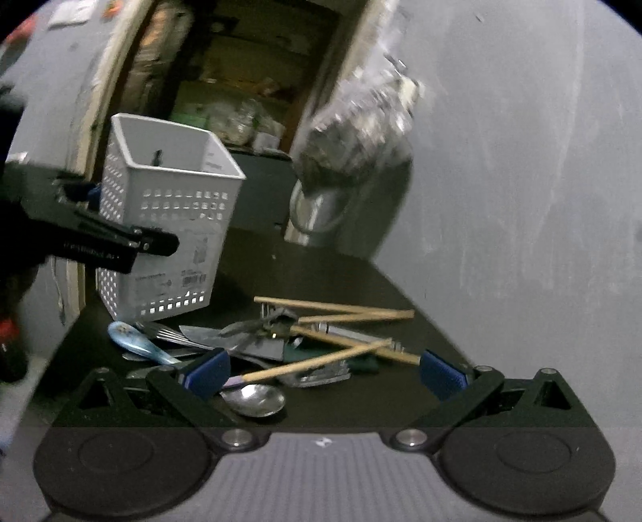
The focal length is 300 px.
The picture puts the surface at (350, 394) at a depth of 254 mm.
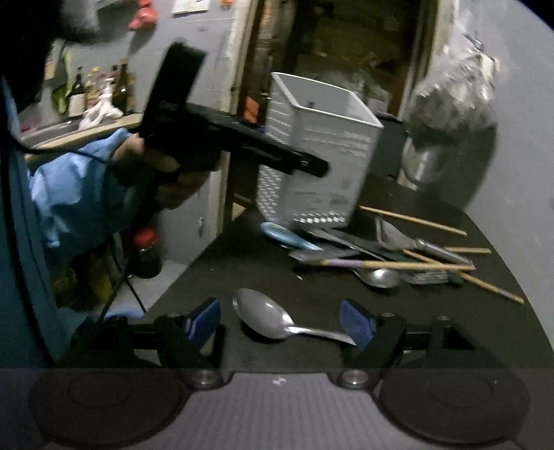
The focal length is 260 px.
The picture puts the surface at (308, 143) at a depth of 247 mm.
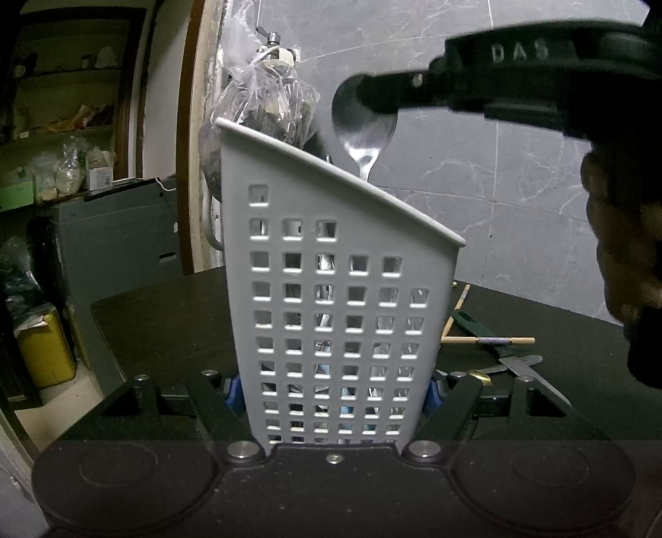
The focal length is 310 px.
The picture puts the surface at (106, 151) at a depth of 1281 mm.
